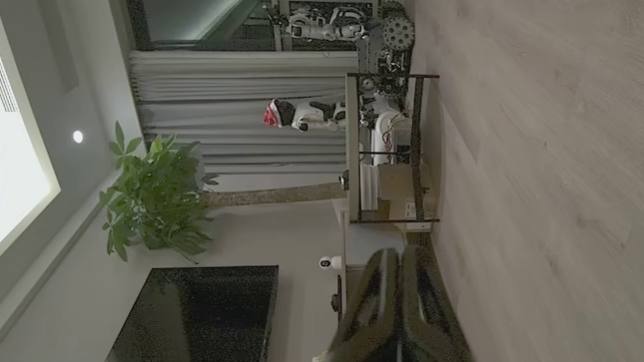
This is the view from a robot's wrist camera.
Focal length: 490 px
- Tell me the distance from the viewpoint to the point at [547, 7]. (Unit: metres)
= 1.110
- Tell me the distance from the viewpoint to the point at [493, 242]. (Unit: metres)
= 1.608
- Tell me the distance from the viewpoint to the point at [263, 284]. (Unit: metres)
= 2.800
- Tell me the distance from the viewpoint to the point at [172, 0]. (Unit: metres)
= 4.159
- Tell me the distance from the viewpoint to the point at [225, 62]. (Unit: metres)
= 3.989
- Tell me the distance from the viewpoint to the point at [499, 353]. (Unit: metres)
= 1.577
